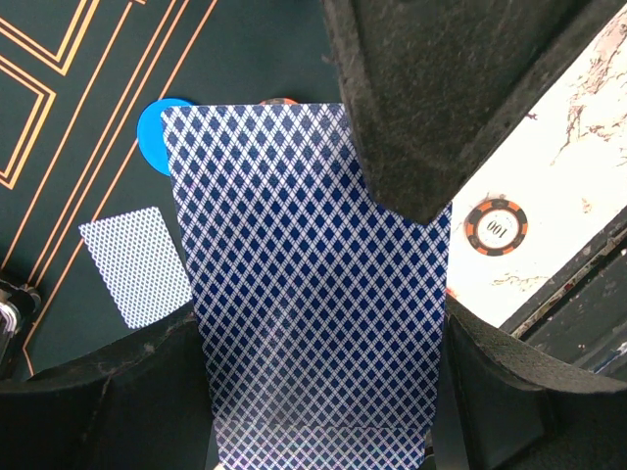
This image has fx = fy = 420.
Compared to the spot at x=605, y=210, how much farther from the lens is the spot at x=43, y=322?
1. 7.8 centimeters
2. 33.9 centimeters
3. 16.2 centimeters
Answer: 1
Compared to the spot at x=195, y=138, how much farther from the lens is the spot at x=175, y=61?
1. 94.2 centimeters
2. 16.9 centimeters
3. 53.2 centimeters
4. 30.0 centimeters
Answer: 2
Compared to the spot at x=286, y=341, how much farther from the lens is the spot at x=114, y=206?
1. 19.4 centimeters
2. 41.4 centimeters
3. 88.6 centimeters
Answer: 1
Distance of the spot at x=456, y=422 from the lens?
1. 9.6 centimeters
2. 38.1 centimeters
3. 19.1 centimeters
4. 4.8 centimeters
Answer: 1
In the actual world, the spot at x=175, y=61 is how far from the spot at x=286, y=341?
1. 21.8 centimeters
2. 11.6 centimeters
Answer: 1
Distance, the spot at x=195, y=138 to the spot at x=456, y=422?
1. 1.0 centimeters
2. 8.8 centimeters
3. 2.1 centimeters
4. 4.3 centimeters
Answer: 2
